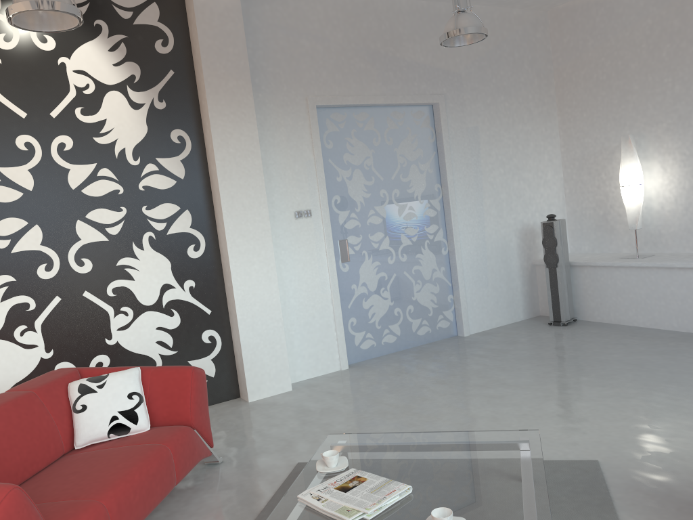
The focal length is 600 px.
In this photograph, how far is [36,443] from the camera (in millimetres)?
3058

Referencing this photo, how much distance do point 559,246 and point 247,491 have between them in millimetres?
4279

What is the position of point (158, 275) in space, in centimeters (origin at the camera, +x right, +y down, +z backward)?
(-151, 12, -482)

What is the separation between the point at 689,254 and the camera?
5.89m

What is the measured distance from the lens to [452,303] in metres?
6.45

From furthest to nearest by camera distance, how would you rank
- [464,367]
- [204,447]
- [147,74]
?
[464,367] > [147,74] > [204,447]

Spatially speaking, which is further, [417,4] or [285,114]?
[417,4]

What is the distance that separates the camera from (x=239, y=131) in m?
4.94

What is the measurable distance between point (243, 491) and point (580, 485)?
1.78 meters

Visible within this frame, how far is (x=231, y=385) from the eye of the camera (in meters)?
5.13

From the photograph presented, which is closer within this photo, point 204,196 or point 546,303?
point 204,196

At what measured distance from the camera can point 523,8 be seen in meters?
6.79

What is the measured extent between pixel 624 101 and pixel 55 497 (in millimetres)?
6237

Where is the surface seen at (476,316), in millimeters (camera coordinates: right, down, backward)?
(1413, 613, -6508)

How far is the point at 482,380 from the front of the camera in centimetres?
481

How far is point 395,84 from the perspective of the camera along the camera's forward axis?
595cm

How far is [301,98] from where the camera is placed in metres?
5.44

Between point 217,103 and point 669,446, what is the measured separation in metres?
3.94

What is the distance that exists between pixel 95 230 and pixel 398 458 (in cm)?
301

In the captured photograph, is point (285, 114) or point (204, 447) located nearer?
point (204, 447)

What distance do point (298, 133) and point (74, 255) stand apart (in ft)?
7.06

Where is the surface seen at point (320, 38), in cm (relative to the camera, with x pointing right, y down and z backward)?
(-24, -204, -553)

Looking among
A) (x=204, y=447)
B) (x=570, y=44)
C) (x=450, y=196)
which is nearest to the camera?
(x=204, y=447)
